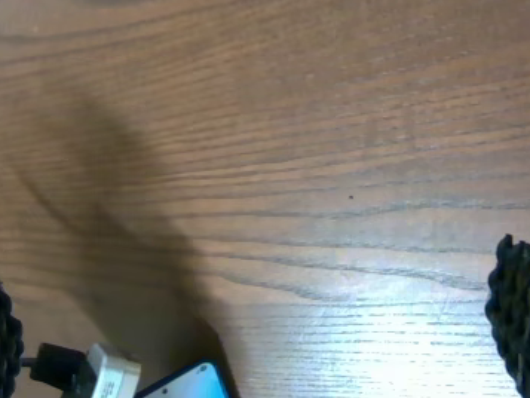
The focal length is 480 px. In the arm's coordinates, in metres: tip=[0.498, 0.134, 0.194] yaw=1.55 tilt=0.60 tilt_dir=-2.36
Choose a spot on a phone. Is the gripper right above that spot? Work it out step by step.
Phone: at (202, 376)
Where the gripper would land: (391, 185)
Gap right in the picture ~ -0.118 m
Gap up in the picture ~ -0.137 m
Picture right, in the arm's axes = (cos(yaw), sin(yaw)) = (cos(1.55), sin(1.55)) = (0.021, 1.000)
Picture up, in the arm's axes = (-sin(yaw), cos(yaw)) = (-1.000, 0.021)
Move = gap right * picture right + gap up * picture up = -0.118 * (0.021, 1.000) + (-0.137) * (-1.000, 0.021) = (0.135, -0.121) m
New position = tip + move = (0.498, 0.134) + (0.135, -0.121) = (0.633, 0.013) m
Distance to move = sqrt(0.135**2 + (-0.121)**2) = 0.181 m
Lined up (within 0.02 m)? 0.181 >= 0.02, so no
